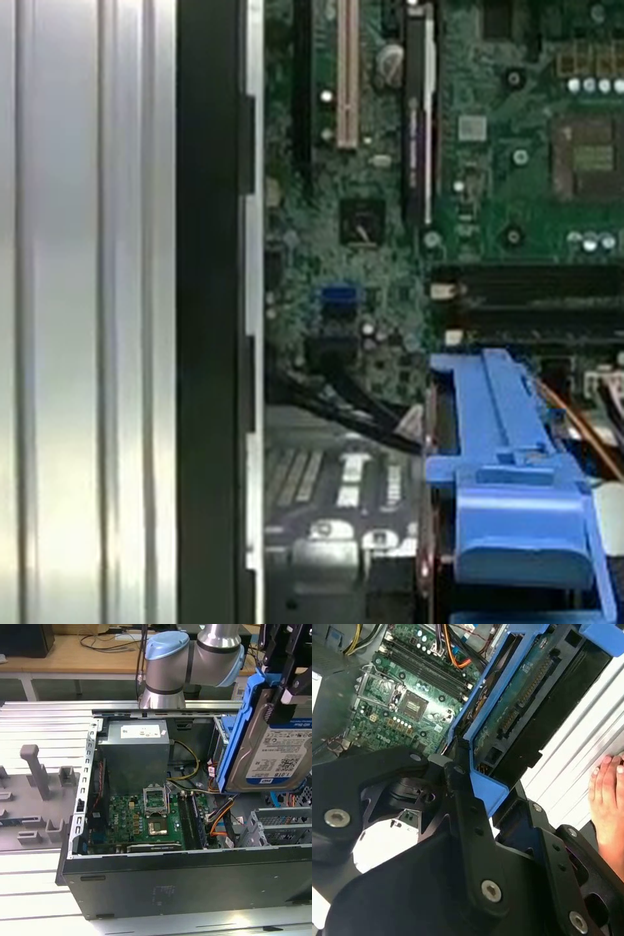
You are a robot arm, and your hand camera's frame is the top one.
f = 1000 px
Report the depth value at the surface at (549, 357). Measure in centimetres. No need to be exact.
46 cm
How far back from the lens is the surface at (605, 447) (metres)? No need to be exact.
0.43 m
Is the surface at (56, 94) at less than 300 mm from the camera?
no
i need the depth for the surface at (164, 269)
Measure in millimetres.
503 mm
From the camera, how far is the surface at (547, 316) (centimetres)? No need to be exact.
46 cm
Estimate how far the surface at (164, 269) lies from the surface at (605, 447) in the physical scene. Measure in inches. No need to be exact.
9 in
